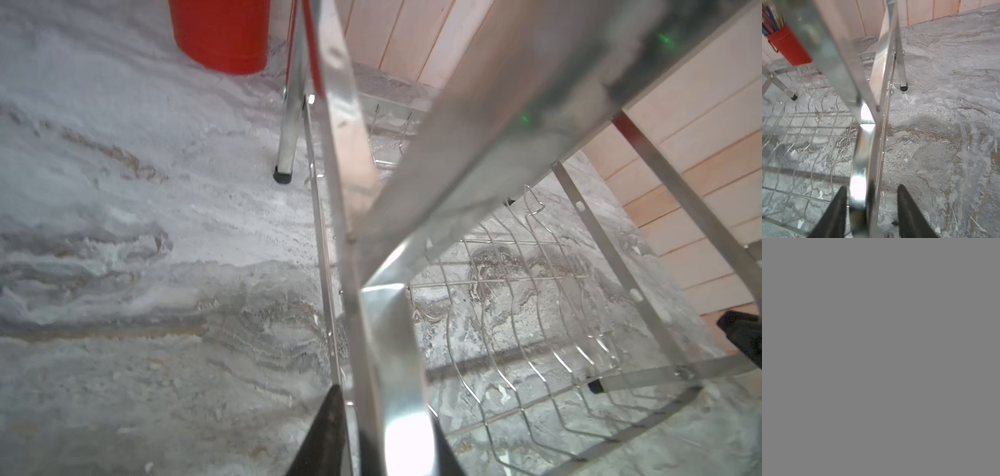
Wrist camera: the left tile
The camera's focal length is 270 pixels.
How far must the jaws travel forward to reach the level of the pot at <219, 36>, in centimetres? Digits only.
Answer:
25
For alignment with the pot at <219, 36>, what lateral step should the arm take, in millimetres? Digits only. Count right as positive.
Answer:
-144
